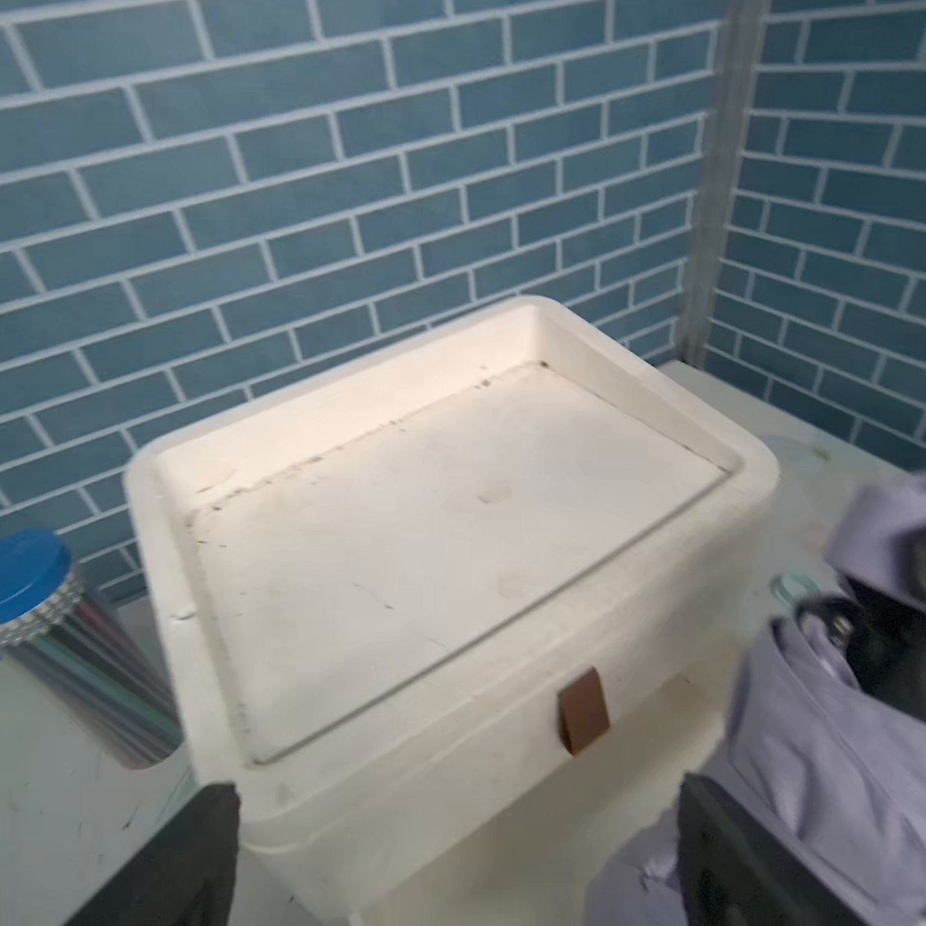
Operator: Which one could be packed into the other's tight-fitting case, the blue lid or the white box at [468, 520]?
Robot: the blue lid
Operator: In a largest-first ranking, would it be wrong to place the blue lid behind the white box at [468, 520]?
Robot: no
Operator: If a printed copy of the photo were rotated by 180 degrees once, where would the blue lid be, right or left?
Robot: right
